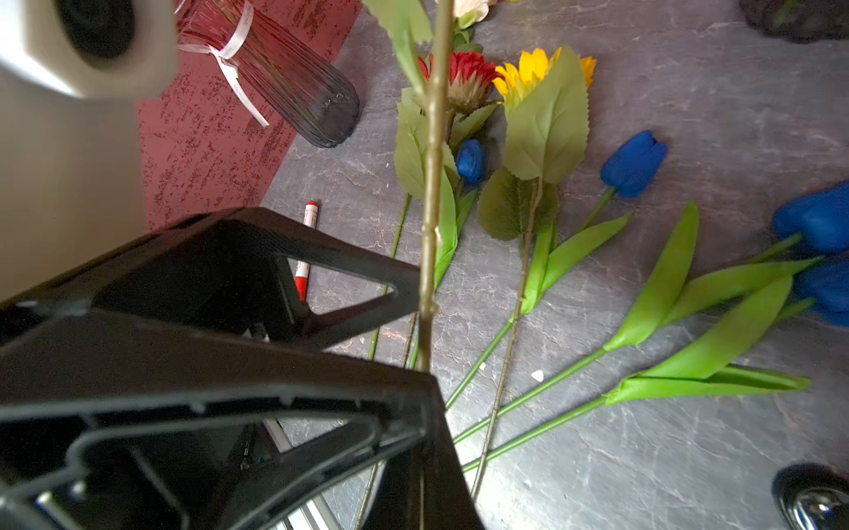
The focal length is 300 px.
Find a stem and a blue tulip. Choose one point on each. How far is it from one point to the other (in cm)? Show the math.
Stem: at (594, 403), depth ≈ 21.7 cm
Blue tulip: at (473, 153), depth ≈ 29.8 cm
Difference in the image plane ≈ 21.0 cm
Depth difference = 29.8 − 21.7 = 8.1 cm
Total distance = √(difference in the image plane² + depth difference²) = √(21.0² + 8.1²) = 22.5 cm
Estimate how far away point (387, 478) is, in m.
0.067
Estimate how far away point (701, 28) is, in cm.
24.8
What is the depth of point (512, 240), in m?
0.270
